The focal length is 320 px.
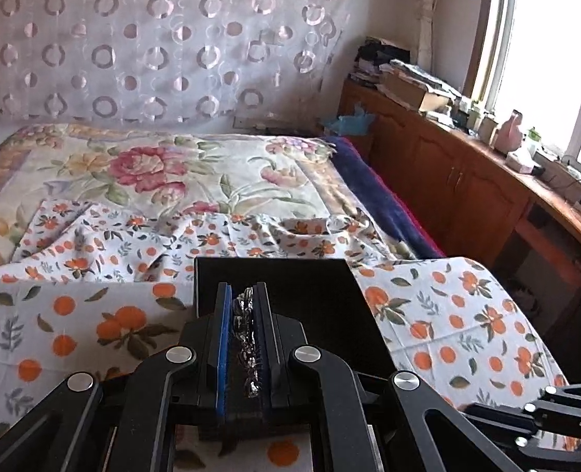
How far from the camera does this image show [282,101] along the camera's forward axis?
199.7 centimetres

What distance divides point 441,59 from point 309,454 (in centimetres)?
225.1

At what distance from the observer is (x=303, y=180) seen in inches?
43.56

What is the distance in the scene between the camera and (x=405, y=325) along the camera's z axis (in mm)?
304

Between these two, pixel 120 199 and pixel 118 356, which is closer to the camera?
pixel 118 356

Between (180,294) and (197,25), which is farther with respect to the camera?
(197,25)

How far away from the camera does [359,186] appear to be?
1180 millimetres

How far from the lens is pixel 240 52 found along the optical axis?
5.621 feet

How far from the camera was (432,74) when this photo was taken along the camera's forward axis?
179.9 cm

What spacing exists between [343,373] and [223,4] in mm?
2006

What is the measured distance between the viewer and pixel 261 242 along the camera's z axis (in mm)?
781

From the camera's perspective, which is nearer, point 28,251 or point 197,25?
point 28,251

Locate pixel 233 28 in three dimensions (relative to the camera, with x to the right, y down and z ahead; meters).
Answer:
(-0.302, -1.241, 1.596)

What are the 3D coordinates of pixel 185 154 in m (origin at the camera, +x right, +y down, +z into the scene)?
(-0.371, -0.289, 1.066)

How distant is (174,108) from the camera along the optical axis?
70.49 inches

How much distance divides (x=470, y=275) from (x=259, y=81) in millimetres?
1856

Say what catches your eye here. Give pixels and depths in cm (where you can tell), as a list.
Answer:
- silver hair comb (247, 330)
- open black box (326, 301): 27.6 cm
- orange-print cloth (36, 343): 18.5 cm

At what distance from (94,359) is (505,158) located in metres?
1.68
